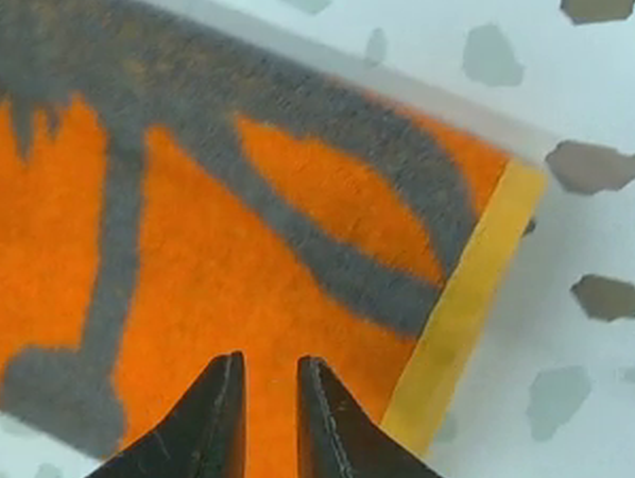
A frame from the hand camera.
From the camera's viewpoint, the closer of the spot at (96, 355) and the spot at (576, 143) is the spot at (576, 143).
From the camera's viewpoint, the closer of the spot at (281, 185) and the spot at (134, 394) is the spot at (281, 185).
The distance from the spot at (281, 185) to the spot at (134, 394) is 8 centimeters.
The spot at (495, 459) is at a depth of 21 centimeters.
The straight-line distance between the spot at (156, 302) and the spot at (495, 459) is 10 centimeters.
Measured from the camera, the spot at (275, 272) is 20 centimeters away.
